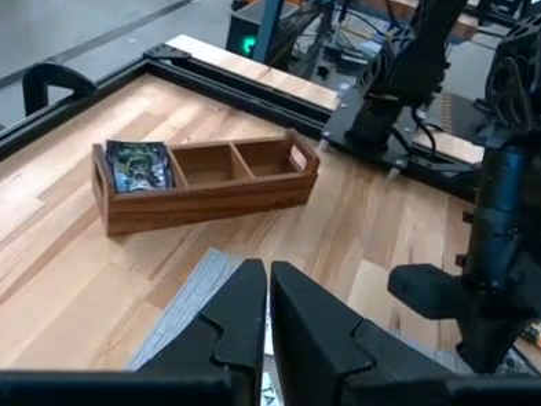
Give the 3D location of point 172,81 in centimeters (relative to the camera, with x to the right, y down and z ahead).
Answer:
(-16.0, -19.7, 71.6)

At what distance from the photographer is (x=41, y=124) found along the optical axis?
1.750 ft

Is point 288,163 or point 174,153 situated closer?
point 174,153

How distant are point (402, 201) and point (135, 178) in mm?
360

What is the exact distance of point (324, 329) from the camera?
0.235ft

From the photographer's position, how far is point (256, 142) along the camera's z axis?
0.555 metres

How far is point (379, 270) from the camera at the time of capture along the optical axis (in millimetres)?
506

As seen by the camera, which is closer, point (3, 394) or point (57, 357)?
point (3, 394)

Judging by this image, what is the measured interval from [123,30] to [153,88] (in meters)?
2.674

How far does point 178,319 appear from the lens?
1.283 feet

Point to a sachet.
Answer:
(135, 168)

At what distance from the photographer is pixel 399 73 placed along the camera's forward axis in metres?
0.572

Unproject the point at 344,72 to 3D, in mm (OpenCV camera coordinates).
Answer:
(431, -773, 2685)

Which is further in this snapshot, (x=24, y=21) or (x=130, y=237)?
(x=24, y=21)

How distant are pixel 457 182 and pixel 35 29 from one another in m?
2.946

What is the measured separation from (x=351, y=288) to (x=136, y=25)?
3181mm

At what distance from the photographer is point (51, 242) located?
41.9cm

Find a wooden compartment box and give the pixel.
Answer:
[203,180]

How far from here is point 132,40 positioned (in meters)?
2.937
